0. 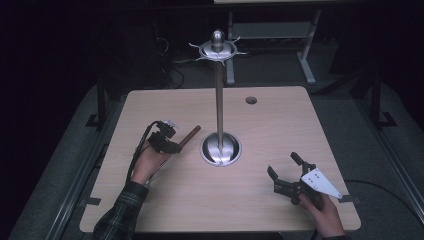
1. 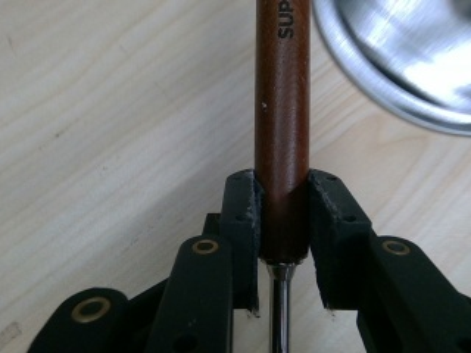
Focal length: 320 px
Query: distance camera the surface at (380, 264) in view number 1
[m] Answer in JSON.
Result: {"result_m": 0.065}
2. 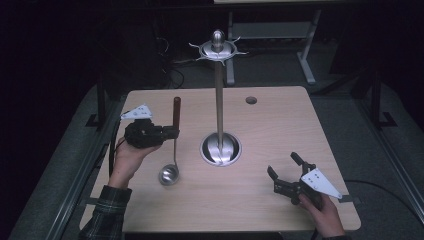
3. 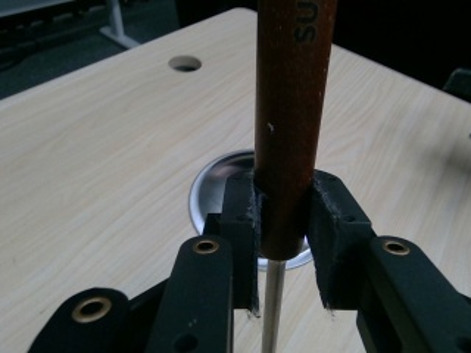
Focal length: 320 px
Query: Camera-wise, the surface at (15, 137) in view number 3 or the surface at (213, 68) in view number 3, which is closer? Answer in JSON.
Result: {"result": "surface at (15, 137) in view number 3"}
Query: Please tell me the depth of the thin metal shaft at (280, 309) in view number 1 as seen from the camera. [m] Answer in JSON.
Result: {"result_m": 0.094}
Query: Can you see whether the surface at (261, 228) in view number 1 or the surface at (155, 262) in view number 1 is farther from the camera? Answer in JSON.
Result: {"result": "surface at (155, 262) in view number 1"}
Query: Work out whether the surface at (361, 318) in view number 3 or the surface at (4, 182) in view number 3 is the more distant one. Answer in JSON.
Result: {"result": "surface at (4, 182) in view number 3"}
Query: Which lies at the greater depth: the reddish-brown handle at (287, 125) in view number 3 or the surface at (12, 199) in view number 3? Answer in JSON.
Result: {"result": "surface at (12, 199) in view number 3"}
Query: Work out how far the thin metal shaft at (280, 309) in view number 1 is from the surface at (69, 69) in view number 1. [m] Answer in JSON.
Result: {"result_m": 0.143}
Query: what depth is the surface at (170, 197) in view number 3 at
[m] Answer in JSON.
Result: {"result_m": 0.320}
